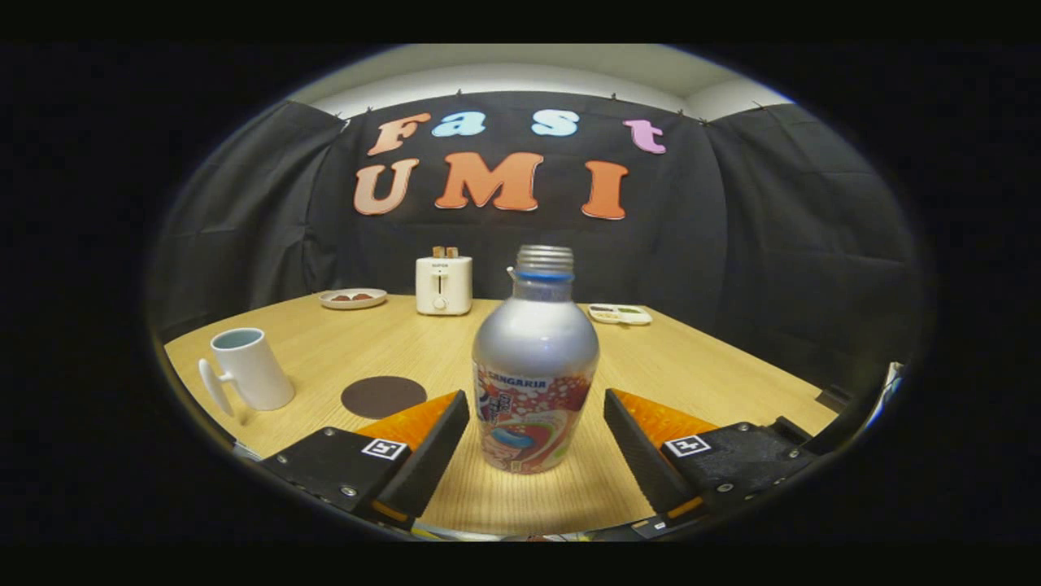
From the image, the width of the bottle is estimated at 0.069 meters.
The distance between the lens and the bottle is 0.130 meters.
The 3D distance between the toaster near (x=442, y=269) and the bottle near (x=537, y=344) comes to 0.515 meters.
